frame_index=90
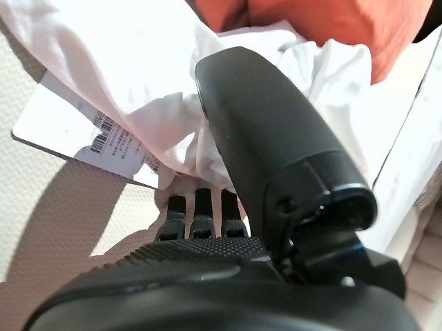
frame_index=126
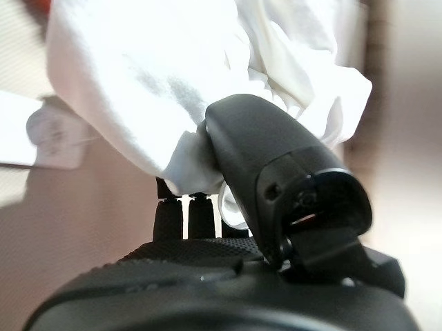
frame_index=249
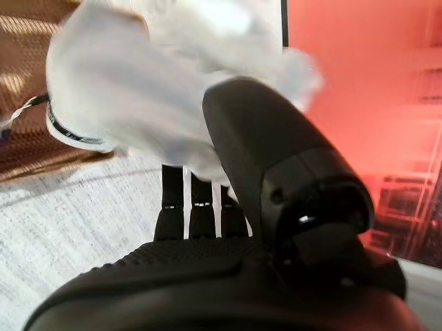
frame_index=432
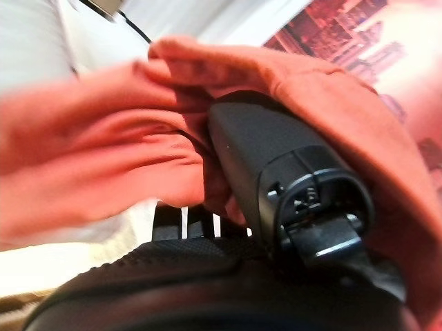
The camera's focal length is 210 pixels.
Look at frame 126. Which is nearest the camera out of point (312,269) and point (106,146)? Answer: point (312,269)
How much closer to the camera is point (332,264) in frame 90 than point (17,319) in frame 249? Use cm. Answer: 48.5
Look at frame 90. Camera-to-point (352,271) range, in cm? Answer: 5.0
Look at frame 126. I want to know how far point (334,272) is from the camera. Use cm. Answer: 4.9
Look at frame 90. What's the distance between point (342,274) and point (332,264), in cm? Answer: 0.3
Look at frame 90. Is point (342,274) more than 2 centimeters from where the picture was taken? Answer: yes
